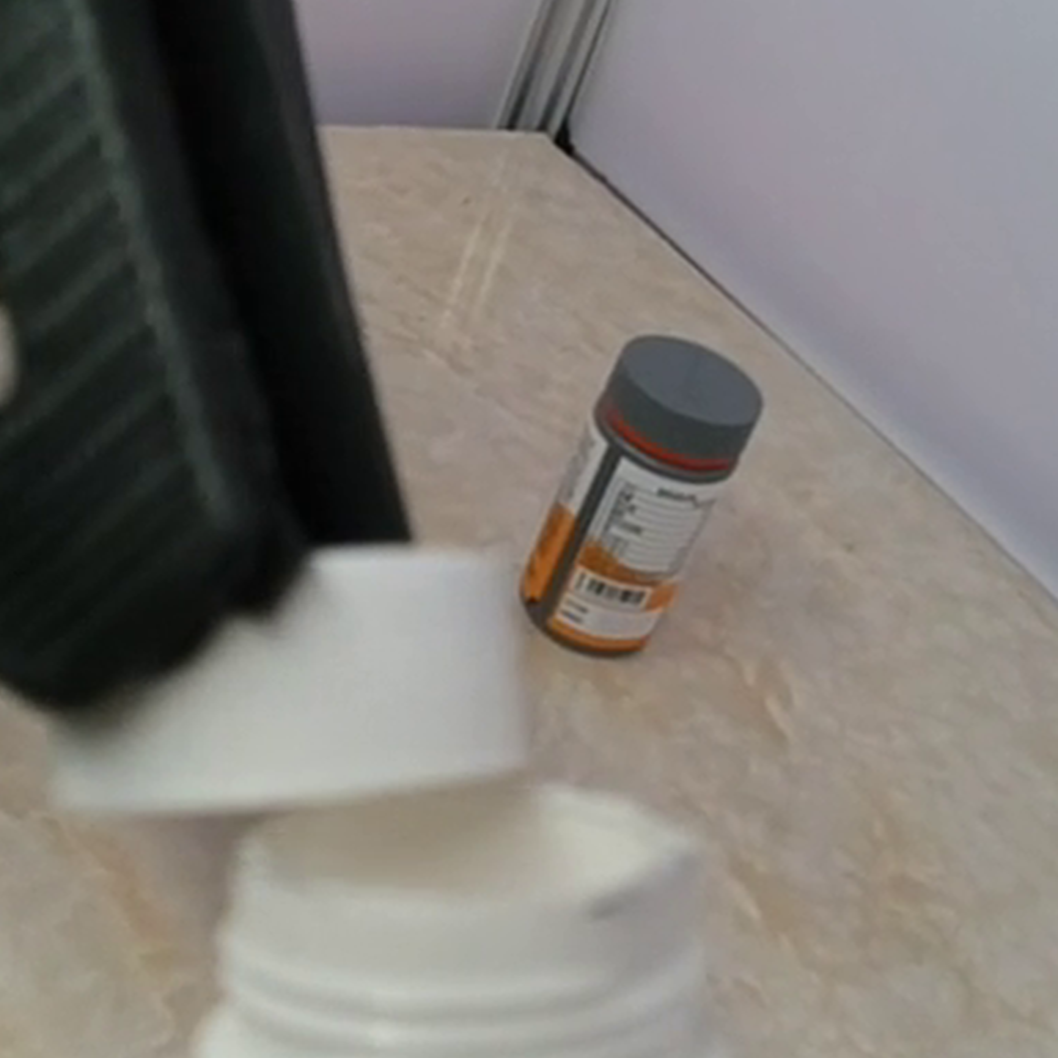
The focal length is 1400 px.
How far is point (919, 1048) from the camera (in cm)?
40.7
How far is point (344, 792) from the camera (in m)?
0.070
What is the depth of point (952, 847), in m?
0.482
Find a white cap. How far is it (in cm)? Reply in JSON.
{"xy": [377, 682], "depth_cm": 7.2}
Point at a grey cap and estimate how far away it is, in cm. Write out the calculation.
Location: (677, 394)
Edges: (610, 375), (753, 423)
Size in pixels = sqrt((753 - 610)**2 + (423 - 375)**2) = 151 px
Physical size ~ 5.0 cm
Depth = focal length * physical size / size in pixels = 1400 * 5.0 / 151 = 46.4 cm
